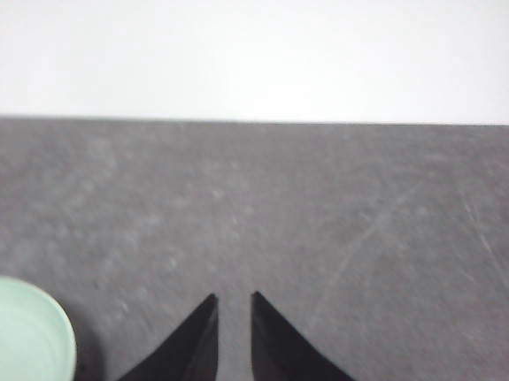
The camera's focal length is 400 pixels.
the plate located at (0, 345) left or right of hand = Left
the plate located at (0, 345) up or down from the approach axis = Down
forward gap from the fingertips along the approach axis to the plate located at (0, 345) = 0.12 meters
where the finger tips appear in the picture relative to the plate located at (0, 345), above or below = Above
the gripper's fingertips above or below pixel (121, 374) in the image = Above
